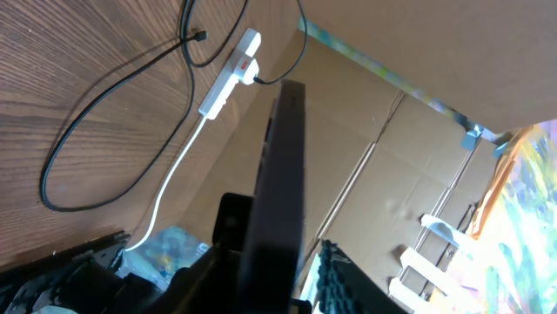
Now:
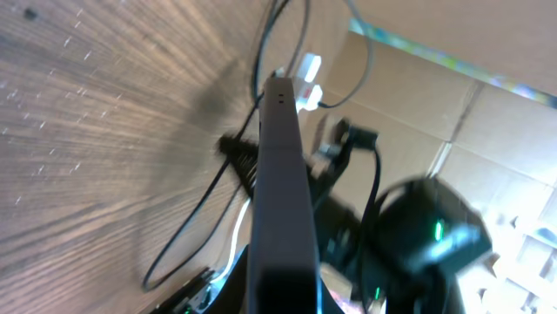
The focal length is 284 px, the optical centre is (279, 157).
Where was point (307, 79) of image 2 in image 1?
[248, 53]
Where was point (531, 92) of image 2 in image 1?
[442, 107]
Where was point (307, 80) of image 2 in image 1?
[247, 54]
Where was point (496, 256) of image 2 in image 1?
[404, 247]
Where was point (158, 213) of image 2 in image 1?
[63, 131]
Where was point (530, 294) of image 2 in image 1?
[427, 282]
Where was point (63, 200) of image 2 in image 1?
out of view
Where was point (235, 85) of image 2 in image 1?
[165, 23]
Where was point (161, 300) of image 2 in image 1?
[59, 248]
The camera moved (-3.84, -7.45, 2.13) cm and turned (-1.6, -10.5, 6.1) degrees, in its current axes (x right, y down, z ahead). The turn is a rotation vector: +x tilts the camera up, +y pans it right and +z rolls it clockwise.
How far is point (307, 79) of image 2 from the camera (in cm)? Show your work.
Same point in image 1: (248, 53)
Lens distortion: small
With the camera's turn undone = (248, 53) rotated by (1.6, 10.5, -6.1) degrees = (289, 46)
Parallax in y = 46 - 79 = -33 px
Pixels from centre = 46 - 157 = -111 px
Depth = (focal length * move down - pixels from centre * move ahead) / parallax = (284 * (-7.45) - (-111) * 2.13) / (-33) = (-2115.8 - (-236.43)) / (-33) = -1879.37 / (-33) = 57.0 cm
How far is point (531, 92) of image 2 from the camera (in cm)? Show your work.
Same point in image 1: (442, 107)
Lens distortion: small
With the camera's turn undone = (442, 107) rotated by (1.6, 10.5, -6.1) degrees = (514, 69)
Parallax in y = 69 - 92 = -23 px
Pixels from centre = 69 - 157 = -88 px
Depth = (focal length * move down - pixels from centre * move ahead) / parallax = (284 * (-7.45) - (-88) * 2.13) / (-23) = (-2115.8 - (-187.44)) / (-23) = -1928.36 / (-23) = 83.8 cm
